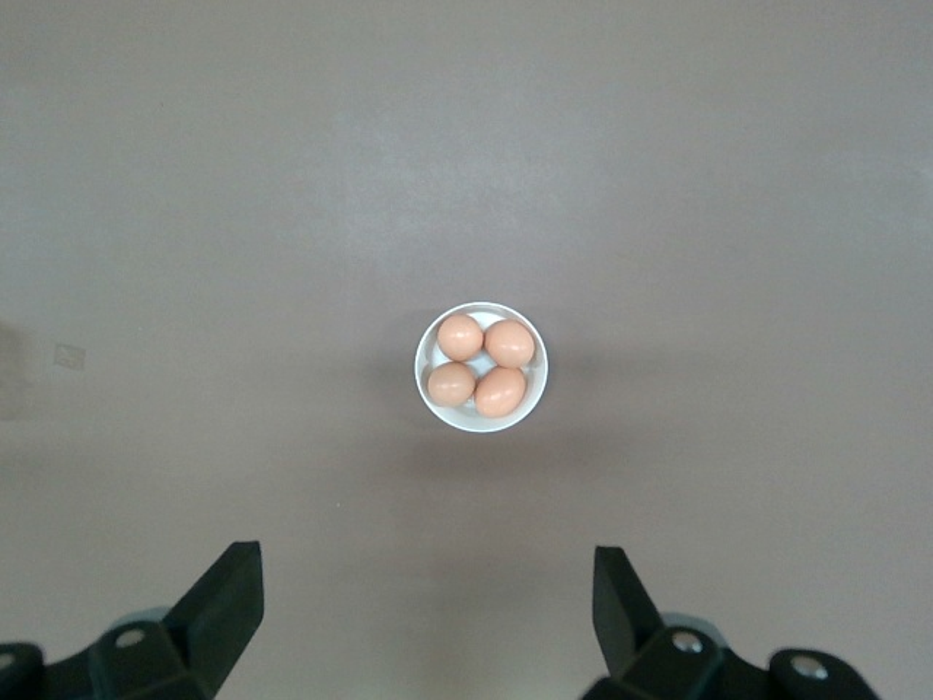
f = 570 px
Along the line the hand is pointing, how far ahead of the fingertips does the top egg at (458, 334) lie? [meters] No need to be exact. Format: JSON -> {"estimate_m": 0.34}
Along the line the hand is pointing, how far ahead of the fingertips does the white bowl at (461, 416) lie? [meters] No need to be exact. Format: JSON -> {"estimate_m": 0.36}
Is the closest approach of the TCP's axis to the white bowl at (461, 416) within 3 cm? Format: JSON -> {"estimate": false}
